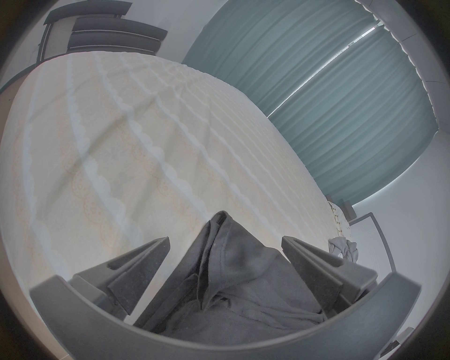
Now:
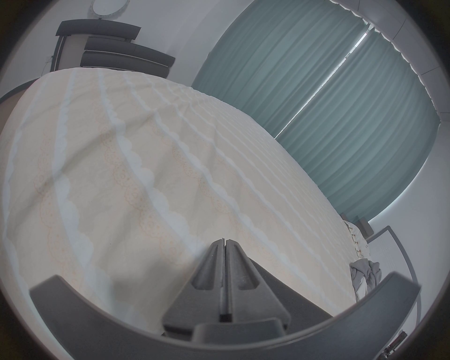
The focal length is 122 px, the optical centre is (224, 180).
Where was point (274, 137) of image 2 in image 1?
[267, 116]
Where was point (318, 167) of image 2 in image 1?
[308, 147]
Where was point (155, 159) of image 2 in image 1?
[162, 139]
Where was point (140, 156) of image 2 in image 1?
[150, 137]
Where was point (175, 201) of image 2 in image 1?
[181, 172]
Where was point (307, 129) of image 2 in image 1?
[301, 110]
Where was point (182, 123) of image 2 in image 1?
[180, 104]
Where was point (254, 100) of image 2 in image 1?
[249, 77]
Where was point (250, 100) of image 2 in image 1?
[245, 77]
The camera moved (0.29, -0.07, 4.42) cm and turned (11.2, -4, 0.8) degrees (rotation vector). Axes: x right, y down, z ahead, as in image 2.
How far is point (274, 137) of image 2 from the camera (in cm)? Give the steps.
Match in image 1: (267, 116)
Lens distortion: too large to triangulate
Estimated depth ~ 133.0 cm
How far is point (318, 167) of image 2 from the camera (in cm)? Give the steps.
Match in image 1: (308, 147)
Lens distortion: too large to triangulate
Estimated depth ~ 117.2 cm
